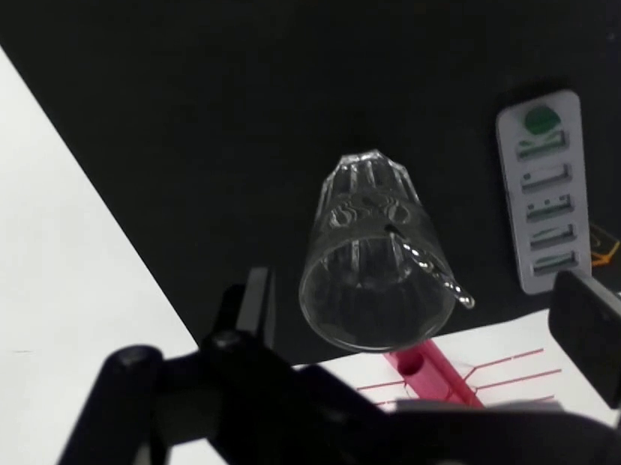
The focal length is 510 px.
(1) At which pixel can you see a grey slotted strip, and how far away, in cm?
Solution: (547, 202), 35.2 centimeters
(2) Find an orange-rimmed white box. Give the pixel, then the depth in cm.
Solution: no orange-rimmed white box visible
